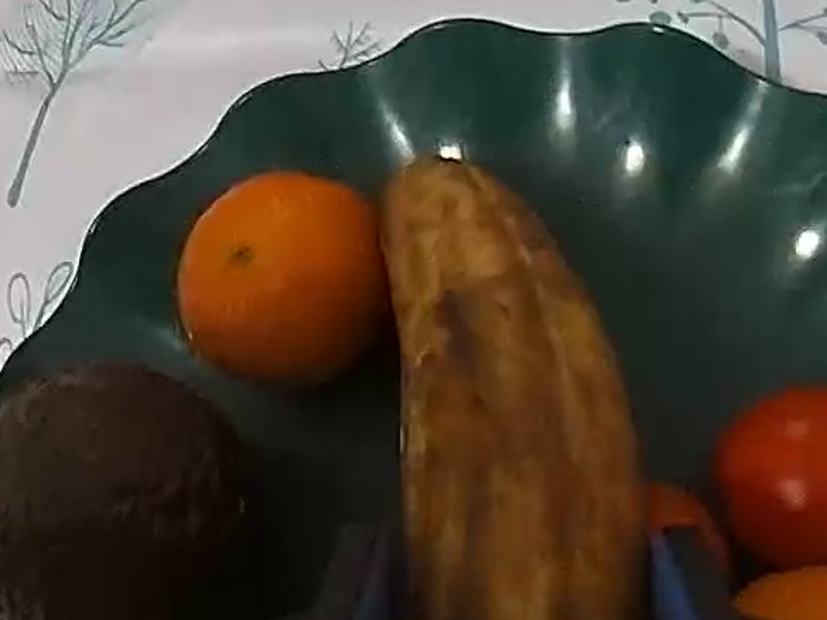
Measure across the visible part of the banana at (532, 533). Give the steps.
Real size ~ 3.3 cm
Opposite edges: (404, 534), (643, 533)
Size in the image = sqrt((643 - 404)**2 + (534 - 533)**2) = 239 px
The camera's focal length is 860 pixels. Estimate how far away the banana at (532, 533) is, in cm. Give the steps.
Depth = focal length * real size / size in the image = 860 * 3.3 / 239 = 11.9 cm
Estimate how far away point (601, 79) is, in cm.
17.6
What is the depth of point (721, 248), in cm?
16.9
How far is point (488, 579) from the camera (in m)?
0.109
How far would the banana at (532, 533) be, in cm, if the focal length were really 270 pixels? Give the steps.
Depth = focal length * real size / size in the image = 270 * 3.3 / 239 = 3.7 cm
